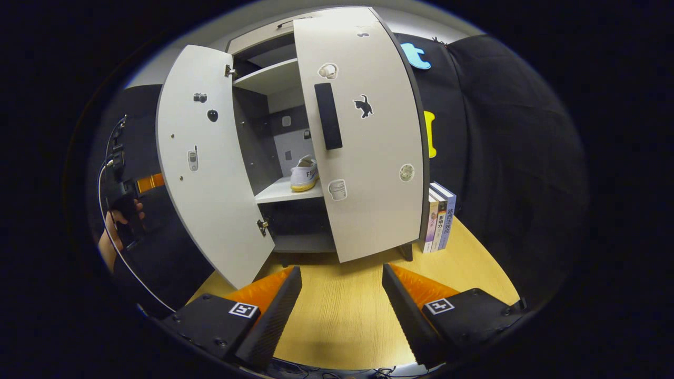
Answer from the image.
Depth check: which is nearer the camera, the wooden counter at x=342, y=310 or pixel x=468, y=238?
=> wooden counter at x=342, y=310
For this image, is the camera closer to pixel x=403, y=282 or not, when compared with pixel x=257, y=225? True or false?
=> true
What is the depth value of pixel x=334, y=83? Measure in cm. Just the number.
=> 29
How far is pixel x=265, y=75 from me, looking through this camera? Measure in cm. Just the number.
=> 37
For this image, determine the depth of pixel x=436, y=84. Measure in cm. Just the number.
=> 63
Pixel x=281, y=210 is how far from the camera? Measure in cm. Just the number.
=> 65
